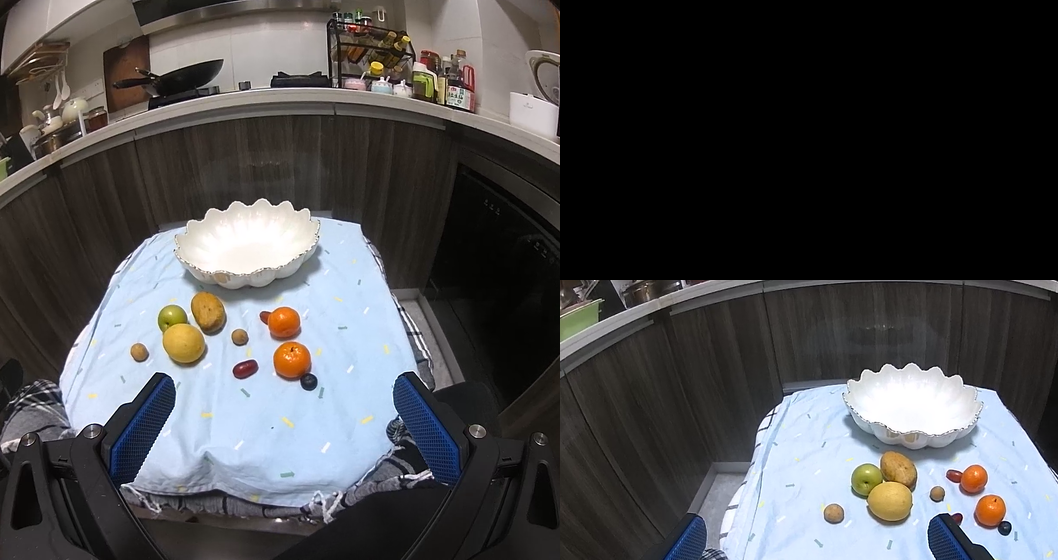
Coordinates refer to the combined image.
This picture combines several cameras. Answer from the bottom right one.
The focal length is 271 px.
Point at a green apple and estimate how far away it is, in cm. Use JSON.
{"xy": [867, 478], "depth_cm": 38.0}
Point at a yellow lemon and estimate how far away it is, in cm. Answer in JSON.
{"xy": [889, 500], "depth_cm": 33.2}
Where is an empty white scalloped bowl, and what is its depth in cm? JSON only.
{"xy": [913, 408], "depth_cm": 56.9}
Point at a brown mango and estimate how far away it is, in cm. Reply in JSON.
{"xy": [898, 467], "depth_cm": 39.8}
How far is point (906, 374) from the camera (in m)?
0.607
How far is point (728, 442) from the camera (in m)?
1.046
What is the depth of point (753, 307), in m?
0.716
